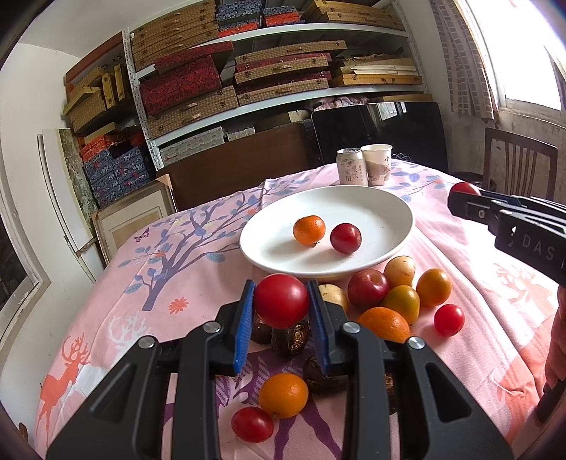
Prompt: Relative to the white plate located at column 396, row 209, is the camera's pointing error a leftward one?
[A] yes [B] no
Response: [A] yes

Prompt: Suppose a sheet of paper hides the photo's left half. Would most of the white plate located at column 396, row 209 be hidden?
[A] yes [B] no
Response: [B] no

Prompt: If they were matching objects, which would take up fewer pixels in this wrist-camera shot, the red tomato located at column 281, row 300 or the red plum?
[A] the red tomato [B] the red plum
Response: [B] the red plum

